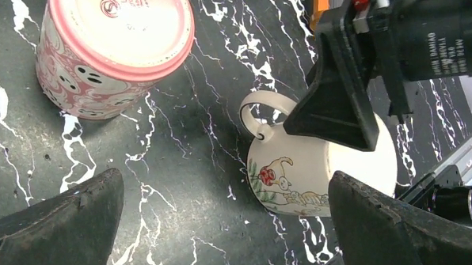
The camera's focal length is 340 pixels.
Question: Given the fingertips' 9 cm straight-line range, does the pale beige curved handle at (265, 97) lie in range? Reply YES or NO.
Answer: NO

Question: Is the mug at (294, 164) within the 40 cm mark from the gripper's fingertips when measured in a straight line? Reply YES or NO.
Answer: YES

